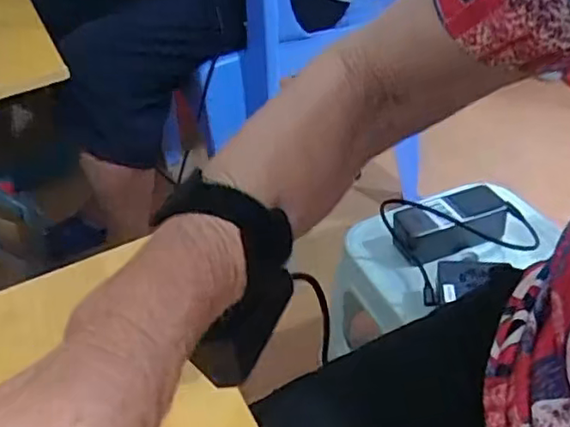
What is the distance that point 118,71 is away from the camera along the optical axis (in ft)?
2.68

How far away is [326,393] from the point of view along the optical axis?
0.48m

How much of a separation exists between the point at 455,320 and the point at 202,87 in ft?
1.67

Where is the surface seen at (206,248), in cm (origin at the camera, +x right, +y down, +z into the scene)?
(-3.3, 1.4, 25.4)

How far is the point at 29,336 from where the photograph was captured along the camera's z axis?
40.1 cm

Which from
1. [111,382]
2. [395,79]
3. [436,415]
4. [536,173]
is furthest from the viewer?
[536,173]

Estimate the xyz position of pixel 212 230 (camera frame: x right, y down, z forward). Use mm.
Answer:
(-31, 7, 259)

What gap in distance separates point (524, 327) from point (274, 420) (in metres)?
0.21

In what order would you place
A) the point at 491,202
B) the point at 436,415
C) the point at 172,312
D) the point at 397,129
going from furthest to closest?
the point at 491,202
the point at 436,415
the point at 397,129
the point at 172,312

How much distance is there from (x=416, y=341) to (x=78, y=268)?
26.1 cm

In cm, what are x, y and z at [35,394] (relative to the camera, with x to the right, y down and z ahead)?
(-8.1, 5.9, 19.7)

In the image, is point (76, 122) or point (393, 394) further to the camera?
point (76, 122)

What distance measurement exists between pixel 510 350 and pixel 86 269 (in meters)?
0.29

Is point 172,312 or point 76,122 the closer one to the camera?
point 172,312

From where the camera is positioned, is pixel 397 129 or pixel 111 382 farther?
pixel 397 129

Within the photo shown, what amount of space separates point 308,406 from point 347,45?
284 millimetres

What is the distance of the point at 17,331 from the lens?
1.315ft

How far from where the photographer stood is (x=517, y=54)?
0.28m

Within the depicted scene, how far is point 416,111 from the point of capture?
0.34 meters

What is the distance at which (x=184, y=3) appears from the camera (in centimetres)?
78.6

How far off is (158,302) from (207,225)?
0.143ft

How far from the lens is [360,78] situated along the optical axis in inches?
12.55

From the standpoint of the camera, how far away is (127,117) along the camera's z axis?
880 mm
